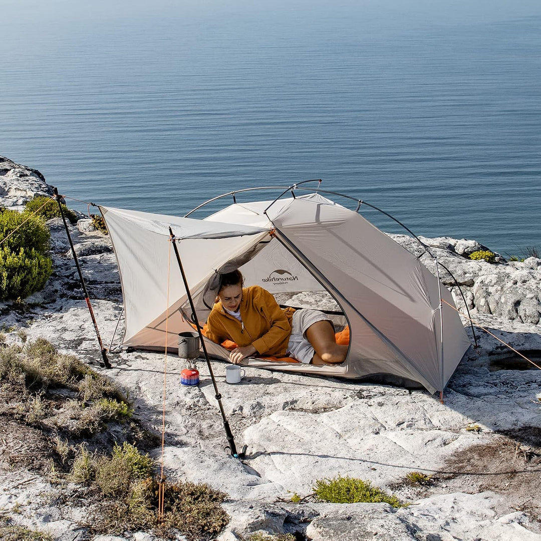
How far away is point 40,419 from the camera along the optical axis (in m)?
5.89

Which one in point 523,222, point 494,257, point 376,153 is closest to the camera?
point 494,257

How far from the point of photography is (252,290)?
8125mm

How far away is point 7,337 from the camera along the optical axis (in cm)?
879

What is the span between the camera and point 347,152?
38.7 metres

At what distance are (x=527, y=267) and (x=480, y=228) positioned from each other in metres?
12.6

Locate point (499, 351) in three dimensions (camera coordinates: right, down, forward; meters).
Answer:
(3.34, 1.18, 9.16)

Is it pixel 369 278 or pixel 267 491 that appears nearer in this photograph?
pixel 267 491

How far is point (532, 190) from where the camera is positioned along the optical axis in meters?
30.9

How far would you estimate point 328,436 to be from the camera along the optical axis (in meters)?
6.40

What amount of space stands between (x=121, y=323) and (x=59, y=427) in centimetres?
378

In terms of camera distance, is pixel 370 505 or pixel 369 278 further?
pixel 369 278

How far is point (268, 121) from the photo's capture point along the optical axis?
159 feet

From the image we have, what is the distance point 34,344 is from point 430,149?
34211 millimetres

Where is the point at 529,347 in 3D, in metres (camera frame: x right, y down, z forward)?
(3.83, 1.14, 9.26)

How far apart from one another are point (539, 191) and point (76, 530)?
30.8 m

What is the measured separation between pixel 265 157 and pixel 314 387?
3166 cm

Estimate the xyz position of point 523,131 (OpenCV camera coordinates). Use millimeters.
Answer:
(17516, -9616, 43312)

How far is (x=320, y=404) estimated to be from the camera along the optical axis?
7.18 m

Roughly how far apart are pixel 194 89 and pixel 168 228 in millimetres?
63066

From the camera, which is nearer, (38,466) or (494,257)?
(38,466)

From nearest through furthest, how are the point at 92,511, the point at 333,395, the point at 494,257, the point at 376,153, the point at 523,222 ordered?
the point at 92,511
the point at 333,395
the point at 494,257
the point at 523,222
the point at 376,153

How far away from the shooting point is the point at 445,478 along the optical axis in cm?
562
